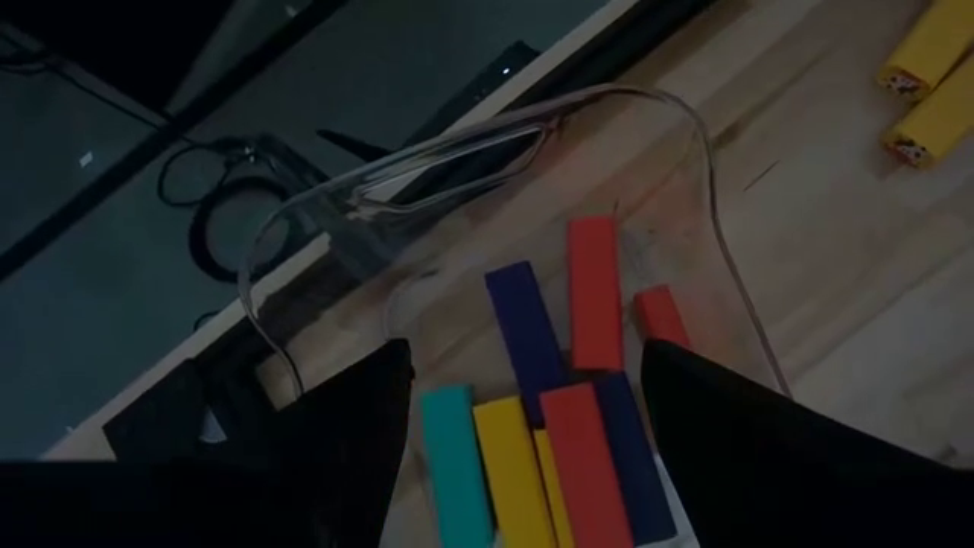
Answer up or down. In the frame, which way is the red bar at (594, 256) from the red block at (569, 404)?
up
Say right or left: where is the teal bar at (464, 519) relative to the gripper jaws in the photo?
left
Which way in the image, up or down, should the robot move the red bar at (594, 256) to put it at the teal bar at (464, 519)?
down
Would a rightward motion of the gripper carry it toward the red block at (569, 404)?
Yes.
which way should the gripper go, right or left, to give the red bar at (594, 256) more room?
left
